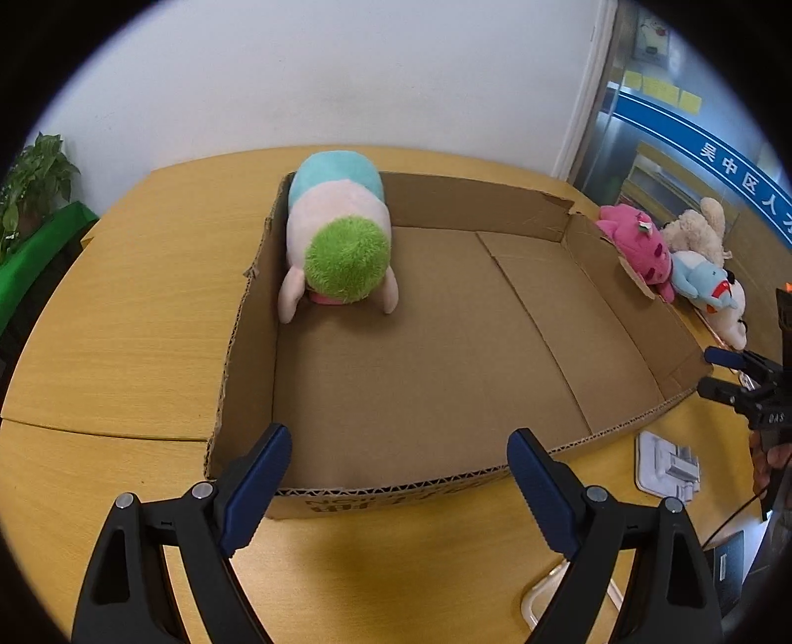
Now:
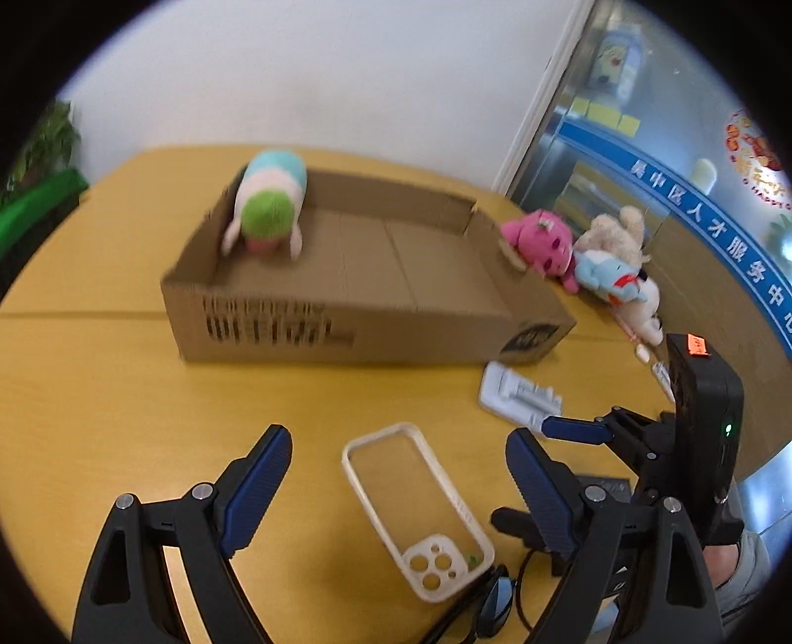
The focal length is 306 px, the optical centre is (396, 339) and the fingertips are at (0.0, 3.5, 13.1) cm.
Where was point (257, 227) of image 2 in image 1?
[338, 281]
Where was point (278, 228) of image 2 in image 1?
[371, 279]
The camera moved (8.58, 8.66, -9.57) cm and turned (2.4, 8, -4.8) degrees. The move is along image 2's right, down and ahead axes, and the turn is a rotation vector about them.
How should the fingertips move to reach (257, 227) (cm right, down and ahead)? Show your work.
Match in image 1: (338, 281)
Lens distortion: too large to triangulate
Estimated depth ~ 28.7 cm
Right of the camera ~ -14.8 cm
Down from the camera ~ -12.0 cm
Offset = (right, down, depth) - fingertips = (-14.8, -12.0, 28.7) - (0.0, 3.5, 13.1) = (-14.8, -15.5, 15.6) cm
Would closing now pinch that exact spot? no
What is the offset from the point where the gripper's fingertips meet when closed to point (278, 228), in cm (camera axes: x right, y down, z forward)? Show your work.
Match in image 1: (371, 279)
Lens distortion: too large to triangulate
Estimated depth ~ 30.3 cm
Right of the camera ~ -13.0 cm
Down from the camera ~ -12.2 cm
Offset = (right, down, depth) - fingertips = (-13.0, -12.2, 30.3) - (0.0, 3.5, 13.1) = (-13.0, -15.7, 17.2) cm
Would closing now pinch that exact spot? no
